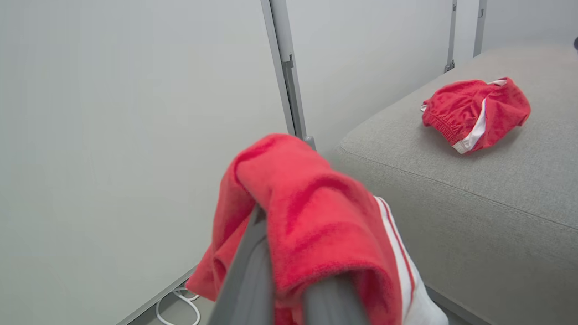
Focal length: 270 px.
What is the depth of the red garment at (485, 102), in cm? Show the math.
Real span ≈ 14.1 cm
Edges: (442, 133), (514, 83)
Span in the image = √((514 − 442)² + (133 − 83)²) = 88 px
Distance from the camera = focal length × real span ÷ span in the image = 270 × 14.1 ÷ 88 = 43.3 cm
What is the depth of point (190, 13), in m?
0.552
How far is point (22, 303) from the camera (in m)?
0.484
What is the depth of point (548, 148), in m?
0.402
